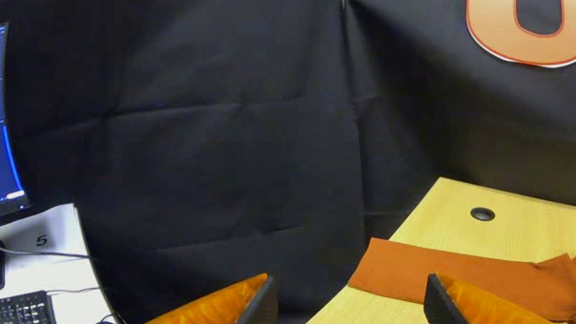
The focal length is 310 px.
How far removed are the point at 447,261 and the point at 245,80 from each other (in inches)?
21.08

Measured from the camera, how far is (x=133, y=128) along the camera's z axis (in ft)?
1.796

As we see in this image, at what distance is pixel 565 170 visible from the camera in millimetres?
450

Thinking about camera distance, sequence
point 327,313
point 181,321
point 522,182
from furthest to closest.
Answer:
point 522,182
point 327,313
point 181,321

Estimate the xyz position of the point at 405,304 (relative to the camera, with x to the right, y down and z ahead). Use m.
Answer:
(0.144, 0.216, 0.339)

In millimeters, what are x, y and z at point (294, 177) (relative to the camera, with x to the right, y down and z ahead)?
(14, 42, 719)

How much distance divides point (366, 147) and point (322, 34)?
0.331m

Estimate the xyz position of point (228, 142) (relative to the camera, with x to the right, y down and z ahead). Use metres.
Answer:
(-0.127, -0.045, 0.634)

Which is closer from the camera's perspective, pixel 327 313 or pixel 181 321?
pixel 181 321

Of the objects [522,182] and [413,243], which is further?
[522,182]

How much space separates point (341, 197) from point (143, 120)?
49.9 cm

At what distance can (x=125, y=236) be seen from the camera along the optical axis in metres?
0.593

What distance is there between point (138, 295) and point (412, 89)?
34.84 inches

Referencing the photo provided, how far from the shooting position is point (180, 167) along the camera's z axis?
60.8cm

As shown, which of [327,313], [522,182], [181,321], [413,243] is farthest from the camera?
[522,182]

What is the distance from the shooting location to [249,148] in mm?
658

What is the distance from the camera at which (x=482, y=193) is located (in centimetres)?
60.2

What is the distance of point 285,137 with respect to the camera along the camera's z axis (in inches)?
26.86

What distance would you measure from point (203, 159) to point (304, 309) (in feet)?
1.710

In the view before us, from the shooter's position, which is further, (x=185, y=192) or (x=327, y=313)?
(x=185, y=192)

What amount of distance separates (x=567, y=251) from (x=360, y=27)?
0.711 metres

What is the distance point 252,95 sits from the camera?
62.3 cm

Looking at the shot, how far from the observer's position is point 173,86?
0.555 m
